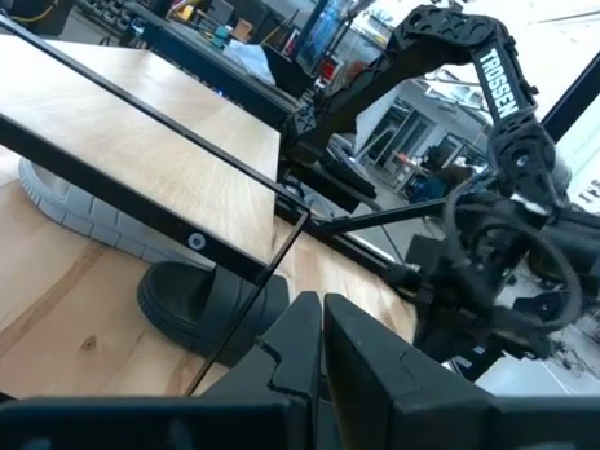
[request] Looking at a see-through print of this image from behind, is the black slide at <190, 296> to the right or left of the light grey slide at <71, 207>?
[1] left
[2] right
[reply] [1]
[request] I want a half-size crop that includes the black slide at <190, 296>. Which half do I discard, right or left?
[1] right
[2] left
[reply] [1]
